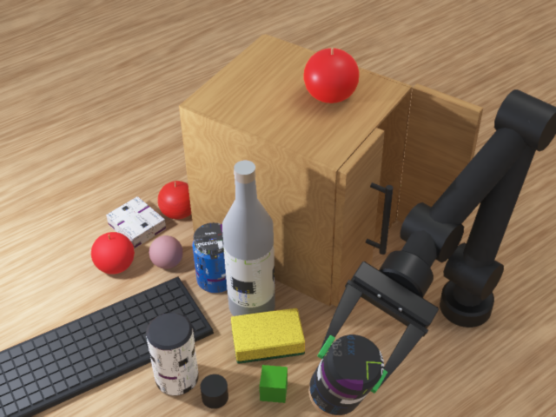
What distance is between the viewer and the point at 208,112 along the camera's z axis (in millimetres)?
1298

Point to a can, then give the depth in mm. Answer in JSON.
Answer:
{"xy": [173, 354], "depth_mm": 1212}

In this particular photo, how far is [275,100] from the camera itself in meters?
1.317

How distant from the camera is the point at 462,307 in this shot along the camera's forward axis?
1356 millimetres

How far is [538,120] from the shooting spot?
3.785 feet

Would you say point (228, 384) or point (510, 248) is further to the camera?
point (510, 248)

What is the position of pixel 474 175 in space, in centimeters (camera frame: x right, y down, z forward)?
(27.5, -4.6, 120.3)

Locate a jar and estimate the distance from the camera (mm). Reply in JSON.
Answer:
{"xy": [209, 258], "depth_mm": 1364}

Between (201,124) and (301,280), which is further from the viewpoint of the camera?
(301,280)

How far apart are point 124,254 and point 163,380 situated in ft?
0.838

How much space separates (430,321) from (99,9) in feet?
4.167

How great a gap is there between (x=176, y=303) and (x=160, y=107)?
0.544m

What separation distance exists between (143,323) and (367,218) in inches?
15.35

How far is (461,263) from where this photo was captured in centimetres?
131.3

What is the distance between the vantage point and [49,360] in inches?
51.80

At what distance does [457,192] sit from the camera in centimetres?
121.5

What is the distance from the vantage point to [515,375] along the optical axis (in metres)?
1.306

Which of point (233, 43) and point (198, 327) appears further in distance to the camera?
point (233, 43)

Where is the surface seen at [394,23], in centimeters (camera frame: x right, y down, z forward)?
(27.2, -42.9, 200.3)
